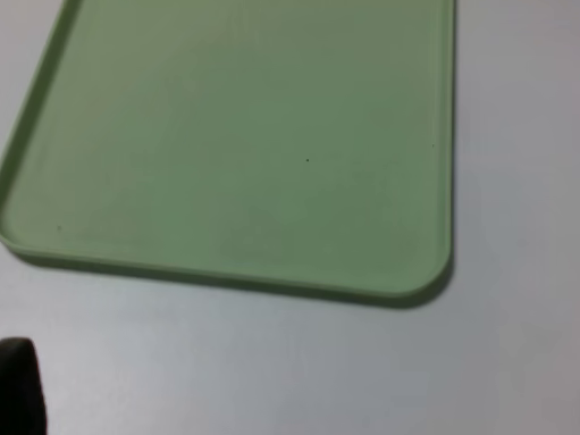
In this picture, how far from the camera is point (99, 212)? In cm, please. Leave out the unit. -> 40.6
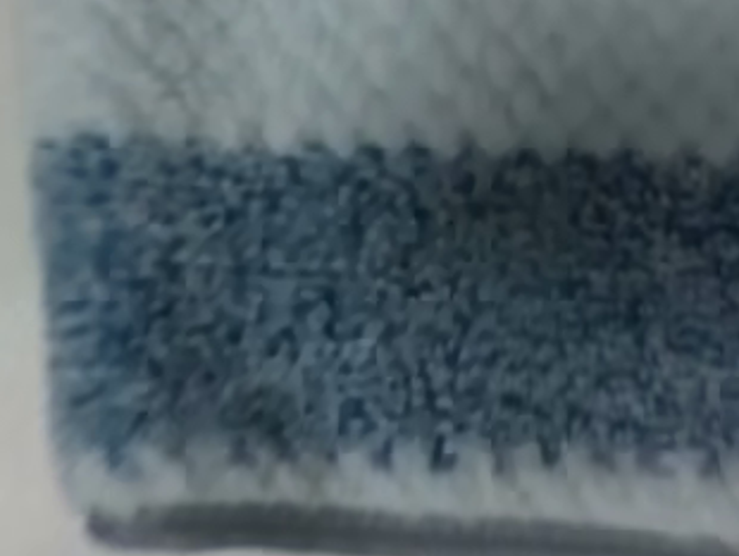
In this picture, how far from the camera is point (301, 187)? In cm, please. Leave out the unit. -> 21.3
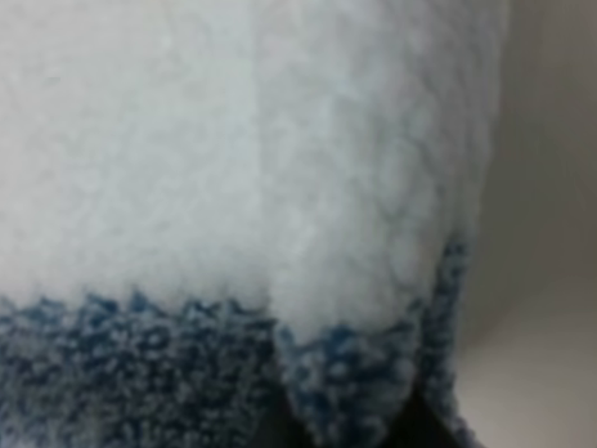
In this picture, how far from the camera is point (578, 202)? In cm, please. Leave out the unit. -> 17.2
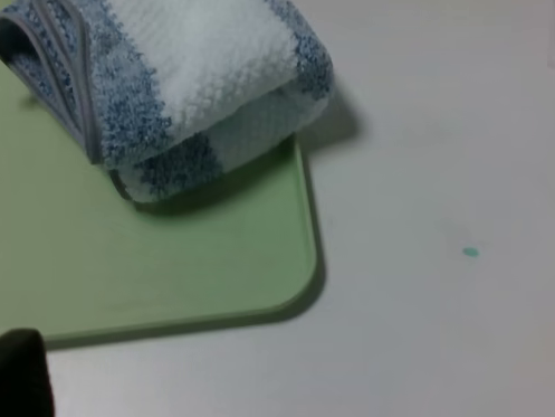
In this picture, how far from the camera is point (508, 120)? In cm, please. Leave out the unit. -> 45.9
